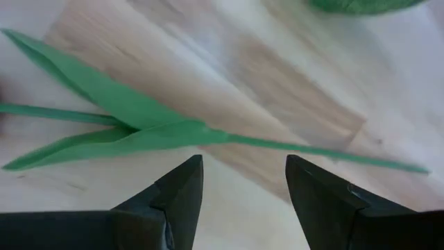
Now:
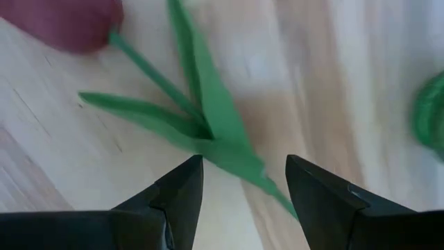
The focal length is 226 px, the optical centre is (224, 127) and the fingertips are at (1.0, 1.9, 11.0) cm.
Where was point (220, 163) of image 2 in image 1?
[160, 145]
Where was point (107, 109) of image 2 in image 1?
[39, 164]
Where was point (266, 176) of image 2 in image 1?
[210, 129]
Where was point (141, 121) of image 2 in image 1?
[75, 155]
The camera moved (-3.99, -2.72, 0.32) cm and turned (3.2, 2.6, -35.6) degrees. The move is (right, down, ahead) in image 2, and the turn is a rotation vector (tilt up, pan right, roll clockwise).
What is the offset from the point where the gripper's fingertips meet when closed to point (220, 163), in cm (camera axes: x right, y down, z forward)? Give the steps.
Match in image 1: (160, 145)
Lens distortion: small
Without the rotation = (160, 145) rotated by (-3.2, -2.6, 35.6) degrees = (147, 113)
Parallax in x = 147 - 220 = -73 px
Pixels from centre = 147 - 224 = -77 px
Depth = (focal length · move right - pixels from centre · move ahead) / parallax = (226 · (-3.99) - (-77) · 0.32) / (-73) = (-901.74 - (-24.64)) / (-73) = -877.1 / (-73) = 12.0 cm
Right of the camera = (x - centre x) · depth / focal length = (220 - 224) · 12.0 / 226 = -0.2 cm
Down from the camera = (y - centre y) · depth / focal length = (163 - 127) · 12.0 / 226 = 1.9 cm
Offset = (right, down, depth) - fingertips = (-0.2, 1.9, 12.0) - (1.0, 1.9, 11.0) = (-1.2, 0.0, 1.0) cm
Is that point where the fingertips would close? maybe
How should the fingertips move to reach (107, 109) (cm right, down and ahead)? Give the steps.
Match in image 1: (39, 164)
Lens distortion: small
Without the rotation = (39, 164) rotated by (-3.2, -2.6, 35.6) degrees = (32, 55)
Parallax in x = 32 - 107 = -75 px
Pixels from centre = 32 - 224 = -192 px
Depth = (focal length · move right - pixels from centre · move ahead) / parallax = (226 · (-3.99) - (-192) · 0.32) / (-75) = (-901.74 - (-61.44)) / (-75) = -840.3 / (-75) = 11.2 cm
Right of the camera = (x - centre x) · depth / focal length = (107 - 224) · 11.2 / 226 = -5.8 cm
Down from the camera = (y - centre y) · depth / focal length = (109 - 127) · 11.2 / 226 = -0.9 cm
Offset = (right, down, depth) - fingertips = (-5.8, -0.9, 11.2) - (1.0, 1.9, 11.0) = (-6.8, -2.8, 0.2) cm
Is that point where the fingertips would close? no
